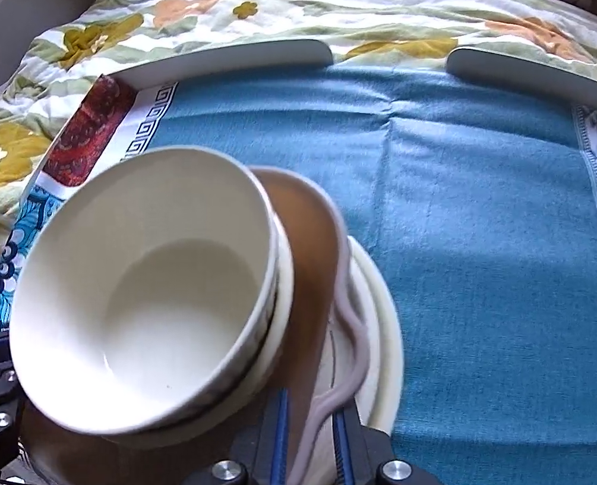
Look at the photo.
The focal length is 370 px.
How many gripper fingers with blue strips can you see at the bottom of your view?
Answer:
Two
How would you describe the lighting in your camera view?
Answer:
Bright, like daylight
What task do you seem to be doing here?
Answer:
I seem to be stacking or unstacking dishes on a cloth-covered tray.
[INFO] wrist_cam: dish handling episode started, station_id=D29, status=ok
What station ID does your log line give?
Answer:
The log line gives the station ID as D29.
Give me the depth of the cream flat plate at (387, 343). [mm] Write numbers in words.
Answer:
One hundred fifty millimetres.
